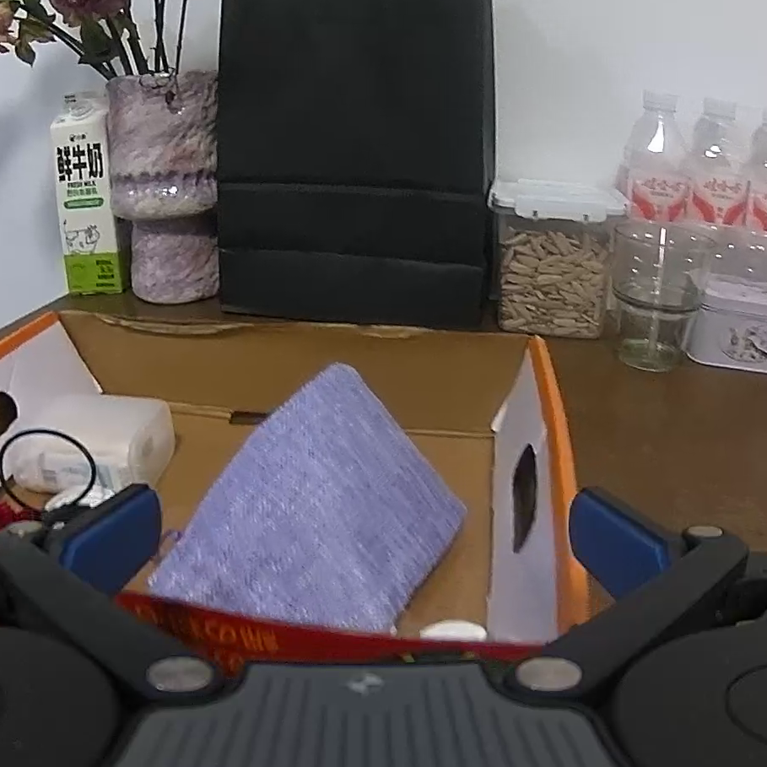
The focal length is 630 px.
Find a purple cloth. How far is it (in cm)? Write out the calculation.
Pixel: (326, 519)
Endpoints: (229, 464), (410, 596)
Span in pixels = √((410 - 229)² + (596 - 464)²) = 224 px
Actual span ≈ 9.5 cm
Distance from the camera = focal length · actual span / span in pixels = 630 · 9.5 / 224 = 26.7 cm
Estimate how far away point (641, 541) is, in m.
0.10
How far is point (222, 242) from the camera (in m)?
0.60
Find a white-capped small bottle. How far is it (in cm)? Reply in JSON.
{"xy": [720, 183], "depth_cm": 51.0}
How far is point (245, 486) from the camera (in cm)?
25.8
